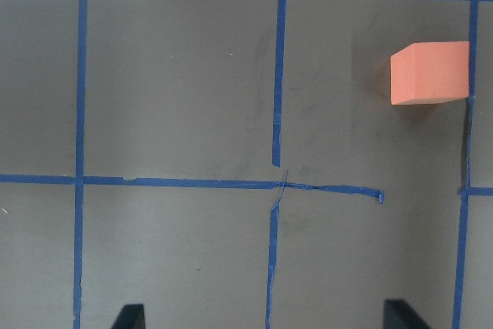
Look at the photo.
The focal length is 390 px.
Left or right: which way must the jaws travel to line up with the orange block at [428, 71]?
right
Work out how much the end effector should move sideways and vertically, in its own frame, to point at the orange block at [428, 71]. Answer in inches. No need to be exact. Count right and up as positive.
(8, 5)
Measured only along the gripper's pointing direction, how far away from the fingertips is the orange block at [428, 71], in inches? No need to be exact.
11
